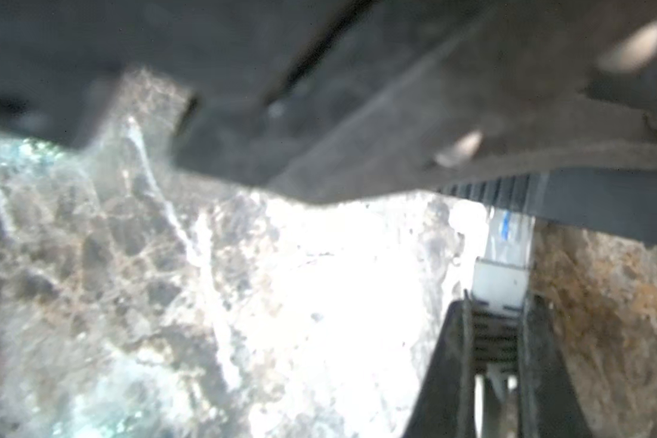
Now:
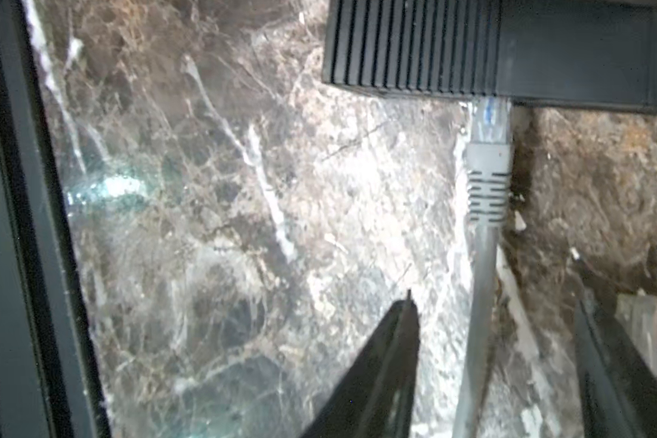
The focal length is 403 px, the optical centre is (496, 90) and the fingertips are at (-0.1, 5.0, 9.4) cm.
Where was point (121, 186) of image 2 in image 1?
[25, 267]
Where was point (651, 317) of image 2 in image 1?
out of view
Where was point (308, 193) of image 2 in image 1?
[263, 309]
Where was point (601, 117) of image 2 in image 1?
[614, 268]
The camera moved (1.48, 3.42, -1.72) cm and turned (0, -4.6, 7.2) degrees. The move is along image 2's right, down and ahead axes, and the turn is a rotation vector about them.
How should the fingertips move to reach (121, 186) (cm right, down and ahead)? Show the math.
Same point in image 1: (25, 267)
Lens distortion: small
Corrected for the turn = (25, 267) rotated by (0, 4.6, -7.2) degrees = (118, 304)
Shift in y = 304 - 186 = 118 px
Pixels from centre = 304 - 90 = 214 px
Depth = (focal length · move down - pixels from centre · move ahead) / shift = (403 · 3.42 - 214 · (-1.72)) / 118 = (1378.26 - (-368.08)) / 118 = 1746.34 / 118 = 14.8 cm
Right of the camera ≈ -13.9 cm
Down from the camera ≈ 3.3 cm
Offset = (right, down, depth) - fingertips = (-13.9, 3.3, 14.8) - (-0.1, 5.0, 9.4) = (-13.8, -1.7, 5.4) cm
Between the fingers? no
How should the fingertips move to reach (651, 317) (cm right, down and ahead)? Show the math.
Same point in image 1: out of view, so can't triangulate
Estimated depth ≈ 11.3 cm
Right of the camera ≈ 4.4 cm
Down from the camera ≈ 6.0 cm
Offset = (right, down, depth) - fingertips = (4.4, 6.0, 11.3) - (-0.1, 5.0, 9.4) = (4.5, 1.0, 1.9) cm
Between the fingers? maybe
